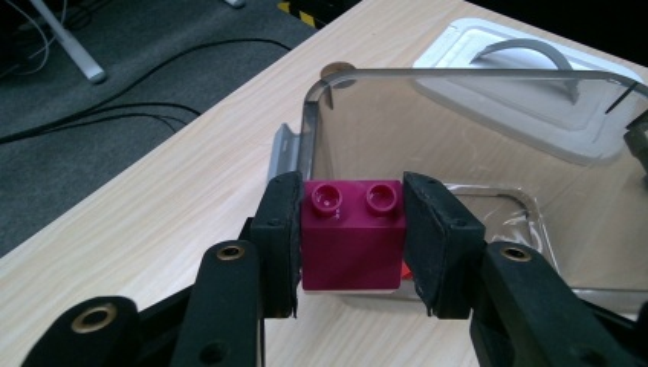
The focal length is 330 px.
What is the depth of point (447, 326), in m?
0.269
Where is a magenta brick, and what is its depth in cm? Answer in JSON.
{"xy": [352, 210], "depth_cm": 10.5}
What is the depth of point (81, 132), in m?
1.269
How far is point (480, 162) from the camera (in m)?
0.345
